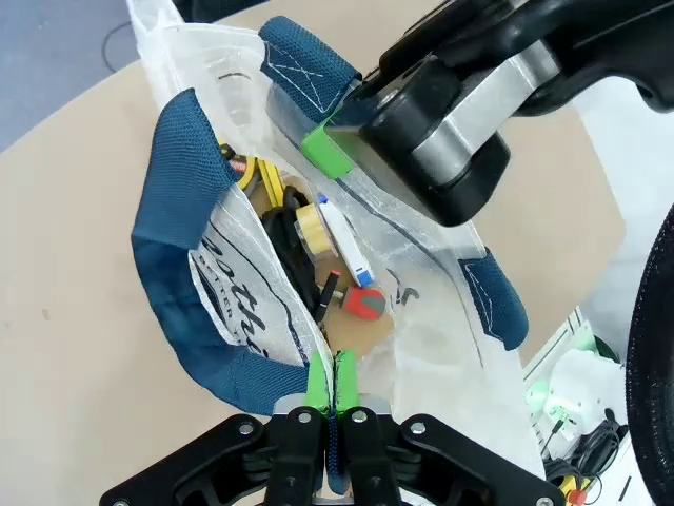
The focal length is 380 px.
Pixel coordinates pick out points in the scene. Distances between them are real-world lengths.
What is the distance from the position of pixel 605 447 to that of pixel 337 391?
100.6 centimetres

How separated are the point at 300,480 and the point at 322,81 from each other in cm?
12.0

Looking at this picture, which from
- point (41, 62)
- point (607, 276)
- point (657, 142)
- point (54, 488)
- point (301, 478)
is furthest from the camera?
point (607, 276)

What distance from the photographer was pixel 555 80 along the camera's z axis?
6.1cm

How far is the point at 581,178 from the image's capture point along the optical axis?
21.10 inches

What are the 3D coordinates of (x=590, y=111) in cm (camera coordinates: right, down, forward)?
(75.2, -43.6, 89.9)

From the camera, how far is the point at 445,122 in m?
0.062

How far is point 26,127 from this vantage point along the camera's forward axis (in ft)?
3.213

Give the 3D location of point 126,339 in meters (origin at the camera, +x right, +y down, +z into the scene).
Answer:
(-0.213, 0.083, 0.342)

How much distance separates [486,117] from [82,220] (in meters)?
0.394

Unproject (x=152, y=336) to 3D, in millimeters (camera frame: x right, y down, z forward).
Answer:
(-187, 79, 350)

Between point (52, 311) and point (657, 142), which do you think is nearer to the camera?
point (52, 311)

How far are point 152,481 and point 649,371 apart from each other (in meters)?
0.180

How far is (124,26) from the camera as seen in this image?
108.5 centimetres

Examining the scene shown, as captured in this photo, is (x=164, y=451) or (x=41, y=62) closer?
(x=164, y=451)

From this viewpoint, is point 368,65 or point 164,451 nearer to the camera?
point 164,451

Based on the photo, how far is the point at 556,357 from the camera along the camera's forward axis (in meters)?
0.683

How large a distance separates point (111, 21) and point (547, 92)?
5.245 feet

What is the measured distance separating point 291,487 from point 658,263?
0.147 metres

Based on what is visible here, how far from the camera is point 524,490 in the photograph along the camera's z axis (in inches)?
2.72

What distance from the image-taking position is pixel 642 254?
105.5 centimetres

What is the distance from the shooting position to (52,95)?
3.304 feet

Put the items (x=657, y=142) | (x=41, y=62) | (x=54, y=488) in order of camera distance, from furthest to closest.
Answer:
(x=41, y=62)
(x=657, y=142)
(x=54, y=488)
